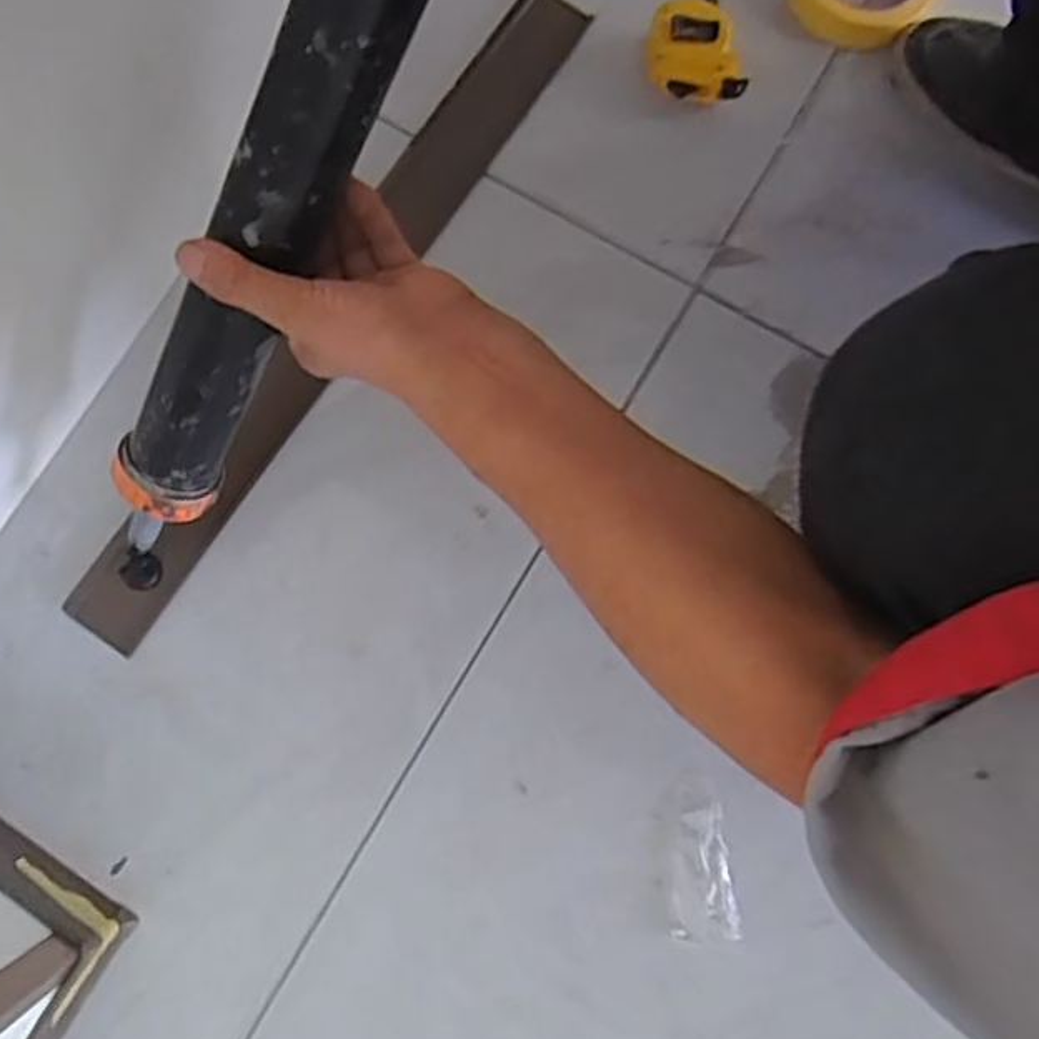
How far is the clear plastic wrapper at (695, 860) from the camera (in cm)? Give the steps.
Edges: (681, 781), (708, 941)
True size ≈ 9.9 cm
Apparent size = √((708 - 681)² + (941 - 781)²) = 162 px
Focal length ≈ 930 px
Distance from the camera = focal length · true size / apparent size = 930 · 9.9 / 162 = 56.8 cm
